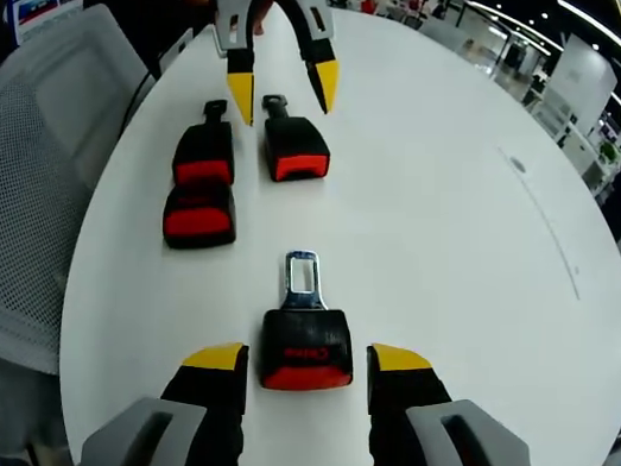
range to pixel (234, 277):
17.2 centimetres
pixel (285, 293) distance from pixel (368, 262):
7.1 centimetres
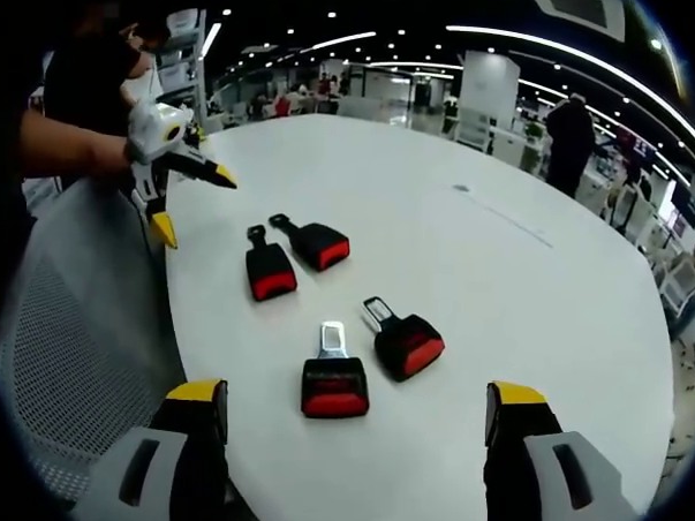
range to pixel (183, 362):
19.3 centimetres
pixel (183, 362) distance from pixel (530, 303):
42.9 centimetres
